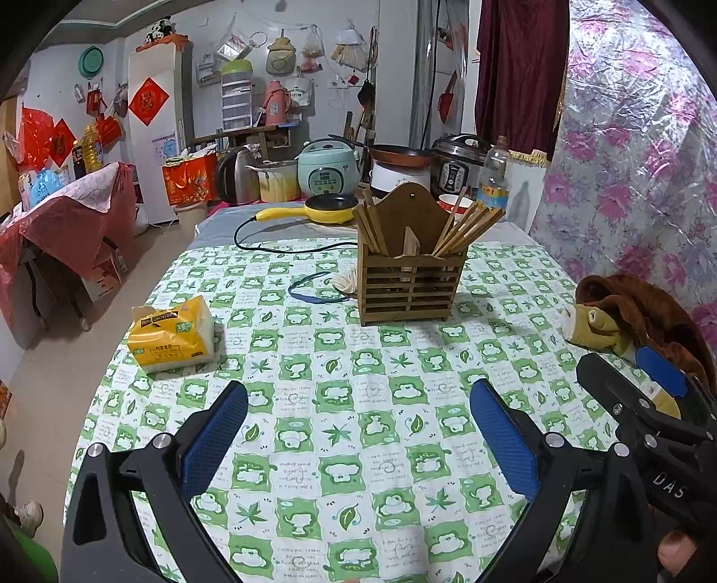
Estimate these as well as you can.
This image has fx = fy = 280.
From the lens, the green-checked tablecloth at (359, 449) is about 26.7 cm away.
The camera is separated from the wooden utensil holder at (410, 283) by 37.7 cm.
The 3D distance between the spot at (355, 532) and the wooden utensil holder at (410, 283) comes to 31.4 cm.
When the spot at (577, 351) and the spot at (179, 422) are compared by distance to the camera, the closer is the spot at (179, 422).
